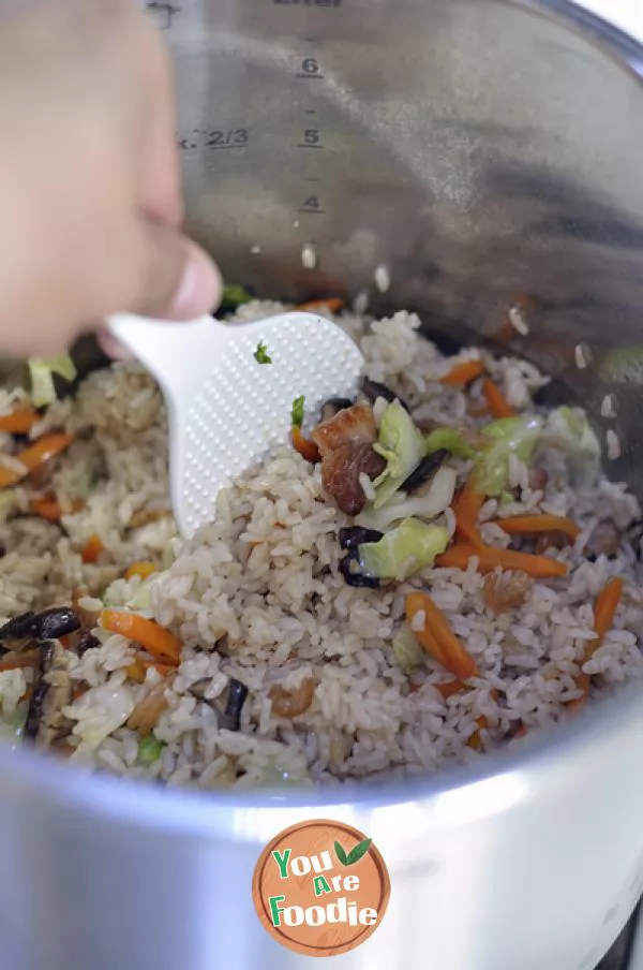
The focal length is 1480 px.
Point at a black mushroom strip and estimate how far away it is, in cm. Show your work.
Location: (49, 696)
Opposite edges: (41, 747), (58, 643)
Apparent span = √((58 - 41)² + (747 - 643)²) = 105 px
Real span ≈ 2.9 cm
Distance = focal length · real span / apparent span = 1480 · 2.9 / 105 = 40.9 cm
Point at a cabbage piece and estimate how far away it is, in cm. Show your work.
Location: (397, 451)
Opposite edges: (379, 508), (402, 406)
Apparent span = √((402 - 379)² + (508 - 406)²) = 105 px
Real span ≈ 3.2 cm
Distance = focal length · real span / apparent span = 1480 · 3.2 / 105 = 45.1 cm
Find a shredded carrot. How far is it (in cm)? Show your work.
Location: (600, 630)
Opposite edges: (574, 709), (616, 576)
Apparent span = √((616 - 574)² + (709 - 576)²) = 139 px
Real span ≈ 4.1 cm
Distance = focal length · real span / apparent span = 1480 · 4.1 / 139 = 43.7 cm
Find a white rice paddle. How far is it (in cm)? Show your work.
Location: (235, 392)
Opposite edges: (170, 435), (335, 325)
Apparent span = √((335 - 170)² + (435 - 325)²) = 198 px
Real span ≈ 6.1 cm
Distance = focal length · real span / apparent span = 1480 · 6.1 / 198 = 45.6 cm
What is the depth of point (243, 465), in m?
0.459
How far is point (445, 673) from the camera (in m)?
0.422
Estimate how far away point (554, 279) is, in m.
0.470
